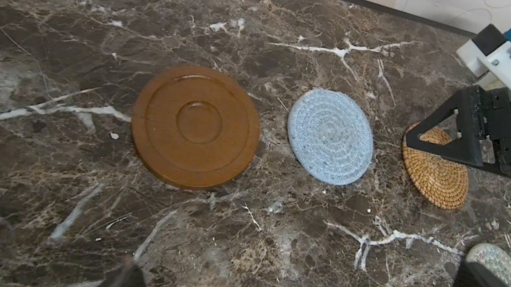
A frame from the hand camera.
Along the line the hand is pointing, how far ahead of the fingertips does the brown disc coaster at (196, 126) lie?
About 0.179 m.
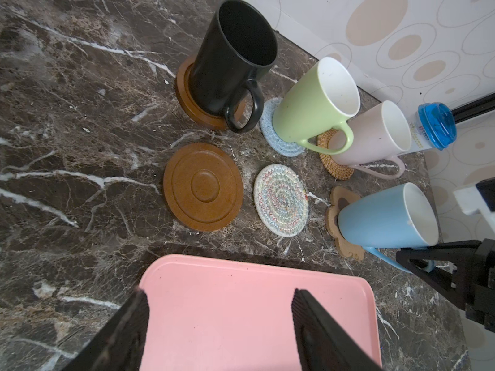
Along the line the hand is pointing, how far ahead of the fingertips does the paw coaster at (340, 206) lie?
About 0.261 m.
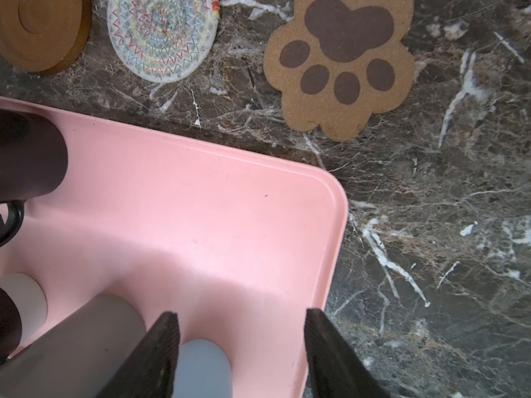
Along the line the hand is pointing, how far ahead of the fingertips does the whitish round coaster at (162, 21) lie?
About 0.195 m.
